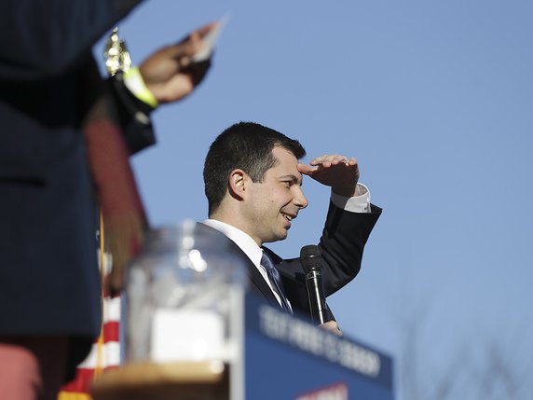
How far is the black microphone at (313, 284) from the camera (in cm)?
906.2
